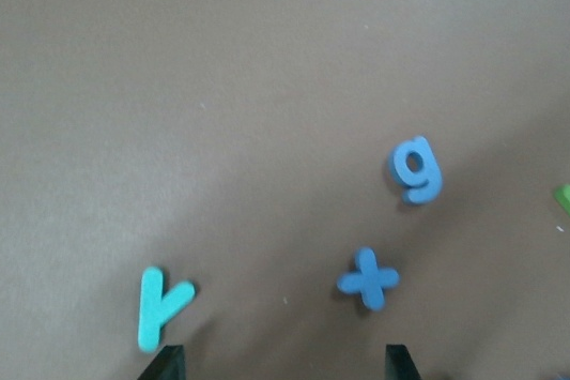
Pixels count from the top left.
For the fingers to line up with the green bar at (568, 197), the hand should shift one hundred sixty-two millimetres right.
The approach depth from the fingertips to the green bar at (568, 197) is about eighty-four millimetres.
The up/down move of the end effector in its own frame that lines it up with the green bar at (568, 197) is fifty-eight millimetres up.
